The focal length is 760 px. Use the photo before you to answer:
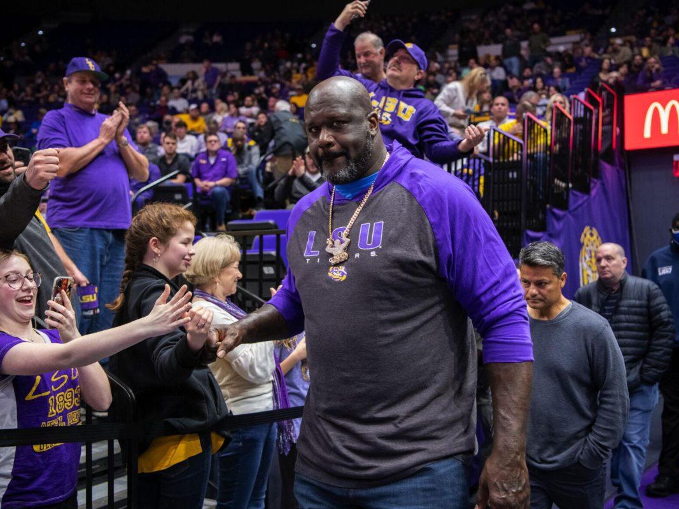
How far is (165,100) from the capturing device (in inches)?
821

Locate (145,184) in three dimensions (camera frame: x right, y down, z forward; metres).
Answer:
(-2.66, -0.96, 10.44)

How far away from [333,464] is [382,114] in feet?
10.1

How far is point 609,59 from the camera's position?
1630 centimetres

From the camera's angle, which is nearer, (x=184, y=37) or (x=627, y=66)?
(x=627, y=66)

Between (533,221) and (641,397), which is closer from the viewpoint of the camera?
(641,397)

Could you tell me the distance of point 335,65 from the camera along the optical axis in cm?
472

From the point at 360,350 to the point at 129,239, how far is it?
1.53 m

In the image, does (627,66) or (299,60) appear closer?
(627,66)

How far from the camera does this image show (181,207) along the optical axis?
3296mm

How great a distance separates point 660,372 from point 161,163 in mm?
8057

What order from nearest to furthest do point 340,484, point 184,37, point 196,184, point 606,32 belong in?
point 340,484 < point 196,184 < point 606,32 < point 184,37

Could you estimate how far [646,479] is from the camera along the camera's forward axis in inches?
250

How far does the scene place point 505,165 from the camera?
23.7ft

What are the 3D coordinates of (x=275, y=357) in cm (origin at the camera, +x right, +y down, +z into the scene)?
(-34, 54, 398)

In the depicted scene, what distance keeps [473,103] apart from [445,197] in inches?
319

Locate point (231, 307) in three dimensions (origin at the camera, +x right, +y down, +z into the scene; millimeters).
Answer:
(-511, 253, 3620)

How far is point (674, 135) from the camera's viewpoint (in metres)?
10.5

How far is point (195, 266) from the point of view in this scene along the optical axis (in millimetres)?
3605

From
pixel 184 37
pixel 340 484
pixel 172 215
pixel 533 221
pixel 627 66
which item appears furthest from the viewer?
pixel 184 37

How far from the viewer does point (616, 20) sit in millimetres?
22810

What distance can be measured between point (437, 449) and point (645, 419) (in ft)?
13.7

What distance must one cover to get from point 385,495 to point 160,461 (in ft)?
4.44
